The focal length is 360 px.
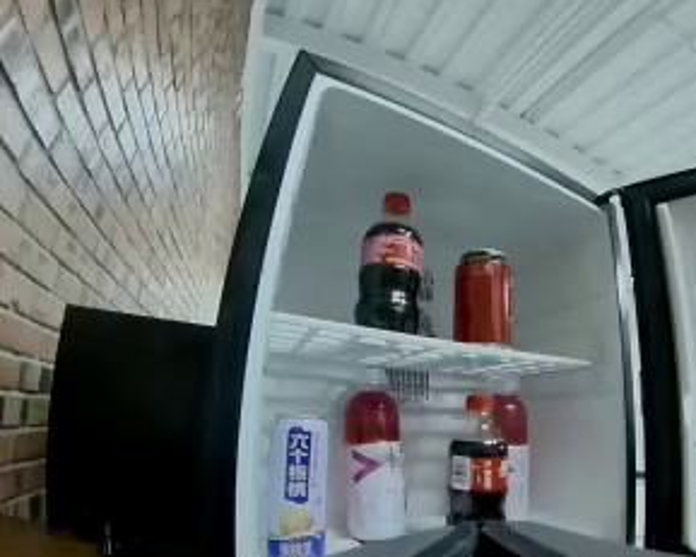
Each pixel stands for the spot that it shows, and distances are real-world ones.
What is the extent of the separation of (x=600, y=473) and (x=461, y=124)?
411mm

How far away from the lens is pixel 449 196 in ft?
1.36

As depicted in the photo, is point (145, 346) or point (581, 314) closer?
point (581, 314)

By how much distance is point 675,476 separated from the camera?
0.22m

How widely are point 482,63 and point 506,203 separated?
6.237ft

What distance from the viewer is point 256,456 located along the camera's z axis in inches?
8.32

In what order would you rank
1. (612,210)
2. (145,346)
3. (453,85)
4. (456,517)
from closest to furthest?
(456,517) → (612,210) → (145,346) → (453,85)

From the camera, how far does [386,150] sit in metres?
0.37

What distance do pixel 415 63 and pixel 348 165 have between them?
1.96m

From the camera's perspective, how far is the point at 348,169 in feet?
1.31

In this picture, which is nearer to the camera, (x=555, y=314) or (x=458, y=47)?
(x=555, y=314)

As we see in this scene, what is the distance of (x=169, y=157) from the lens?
1.18 metres

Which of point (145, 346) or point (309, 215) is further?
point (145, 346)

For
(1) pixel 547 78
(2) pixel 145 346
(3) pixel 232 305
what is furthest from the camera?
(1) pixel 547 78

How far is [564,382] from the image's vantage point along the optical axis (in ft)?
1.26

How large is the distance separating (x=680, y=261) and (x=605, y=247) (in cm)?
10.1

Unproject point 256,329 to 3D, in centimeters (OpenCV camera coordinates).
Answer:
(-5.7, 3.0, 23.0)

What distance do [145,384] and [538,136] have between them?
2495 millimetres

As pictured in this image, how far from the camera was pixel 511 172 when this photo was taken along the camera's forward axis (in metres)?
0.36

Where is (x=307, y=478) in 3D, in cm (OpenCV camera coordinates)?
(-4.1, 16.2, 28.1)

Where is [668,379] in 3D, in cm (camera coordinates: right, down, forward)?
(31.4, 9.5, 25.8)

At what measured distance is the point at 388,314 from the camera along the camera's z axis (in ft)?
1.08

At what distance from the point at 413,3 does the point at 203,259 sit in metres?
1.66
